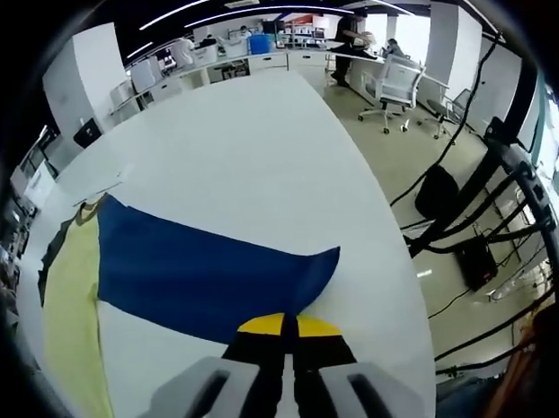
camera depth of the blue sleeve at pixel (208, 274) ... 162 millimetres
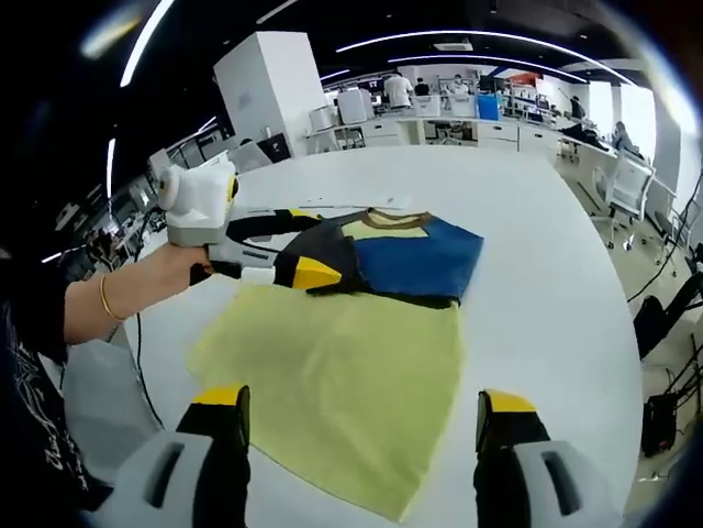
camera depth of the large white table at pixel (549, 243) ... 295 millimetres
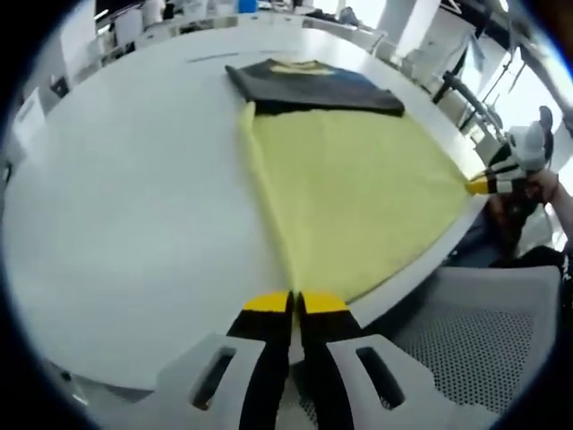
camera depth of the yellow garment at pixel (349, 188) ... 176 millimetres
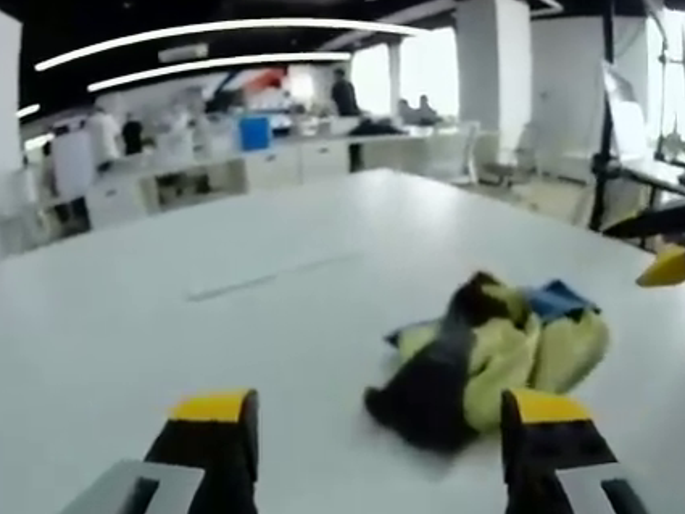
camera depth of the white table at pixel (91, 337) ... 378 millimetres
